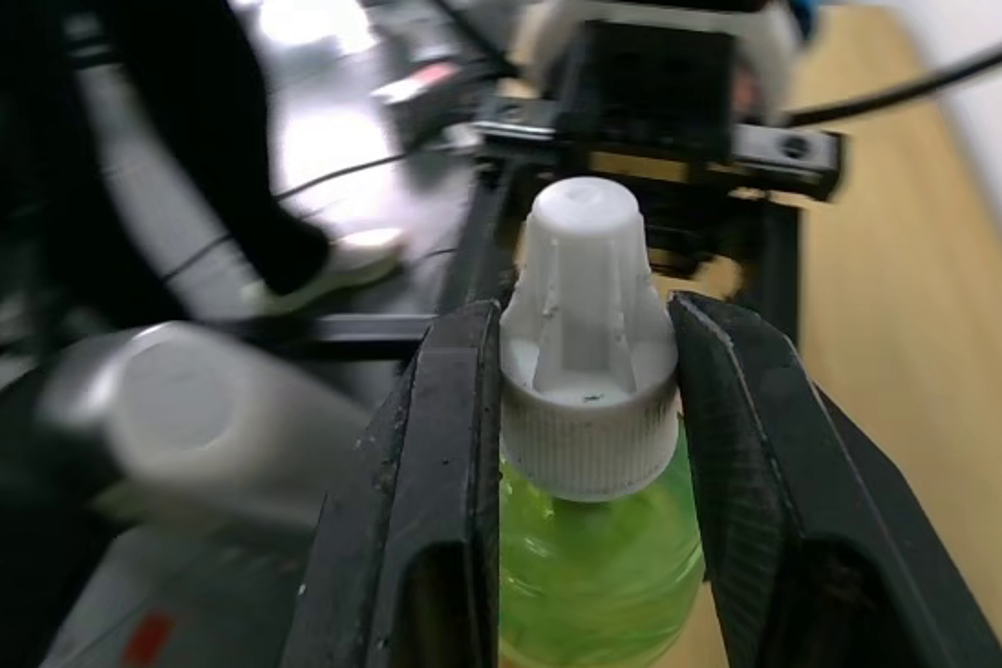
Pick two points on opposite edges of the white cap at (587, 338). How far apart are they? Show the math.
Physical span ≈ 4.4 cm
Opposite edges: (584, 178), (591, 500)
Span in the image = √((591 − 584)² + (500 − 178)²) = 322 px
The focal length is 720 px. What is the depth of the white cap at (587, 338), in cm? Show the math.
Depth = focal length × physical span ÷ span in the image = 720 × 4.4 ÷ 322 = 9.8 cm
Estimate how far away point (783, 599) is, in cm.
6.3
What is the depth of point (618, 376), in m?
0.09
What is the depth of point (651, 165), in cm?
14.6
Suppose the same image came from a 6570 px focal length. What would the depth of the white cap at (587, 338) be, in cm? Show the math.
Depth = focal length × physical span ÷ span in the image = 6570 × 4.4 ÷ 322 = 89.8 cm
